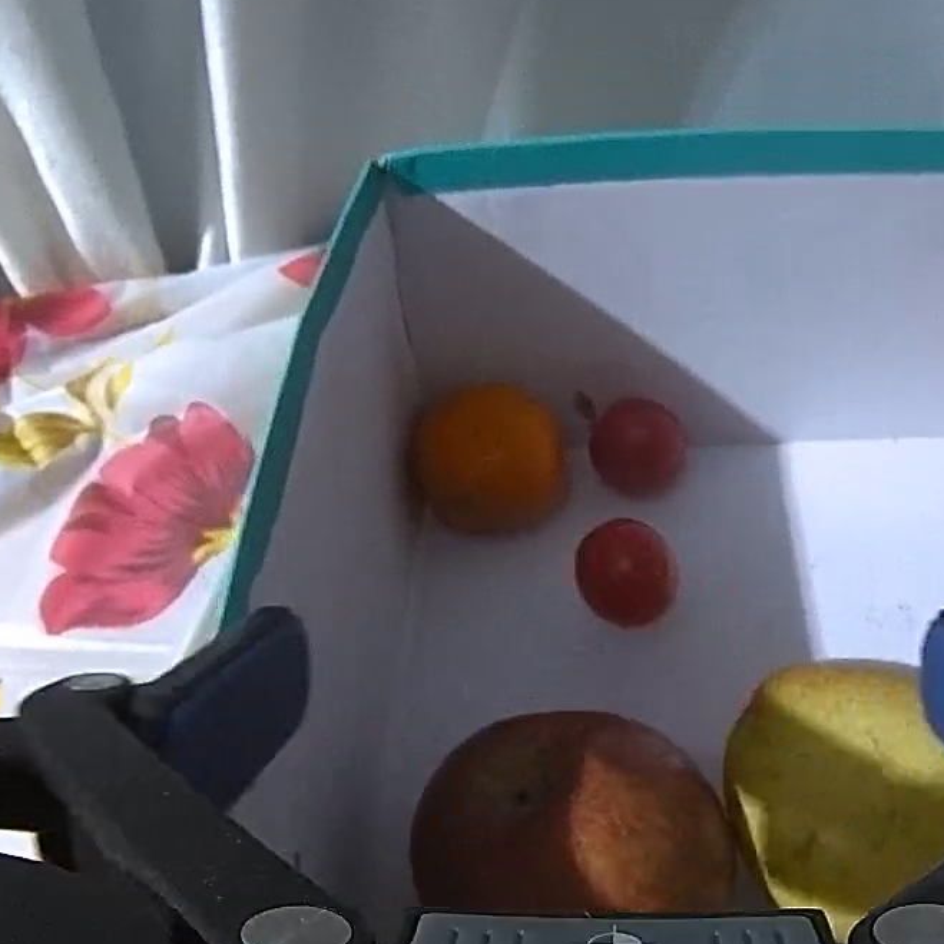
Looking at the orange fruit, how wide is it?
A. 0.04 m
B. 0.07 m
A. 0.04 m
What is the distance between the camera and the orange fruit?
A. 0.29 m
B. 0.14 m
A. 0.29 m
